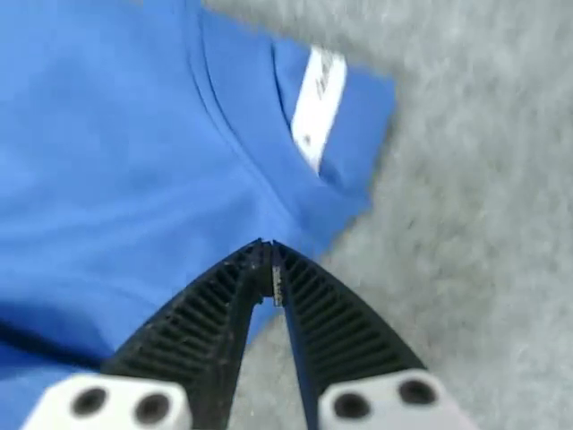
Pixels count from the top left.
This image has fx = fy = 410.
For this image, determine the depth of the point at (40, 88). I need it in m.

0.133m

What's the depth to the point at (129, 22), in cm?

12.5cm

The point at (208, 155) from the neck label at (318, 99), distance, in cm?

4.3cm

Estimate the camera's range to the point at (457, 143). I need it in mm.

143mm

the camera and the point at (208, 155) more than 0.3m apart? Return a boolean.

false

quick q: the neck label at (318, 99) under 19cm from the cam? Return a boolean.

true

